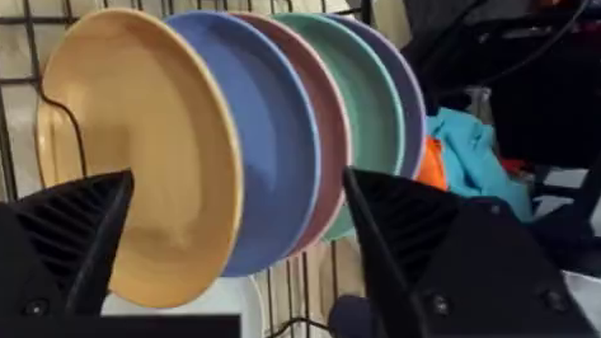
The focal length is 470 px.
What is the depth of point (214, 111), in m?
0.229
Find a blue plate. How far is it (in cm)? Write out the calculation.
Position in the image: (254, 73)
Edges: (229, 15), (282, 257)
Size in pixels = sqrt((282 - 229)^2 + (257 - 15)^2) = 248 px
Actual size: about 14.8 cm
Depth = focal length * actual size / size in pixels = 470 * 14.8 / 248 = 28.0 cm
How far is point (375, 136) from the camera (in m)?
0.331
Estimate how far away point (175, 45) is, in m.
0.231
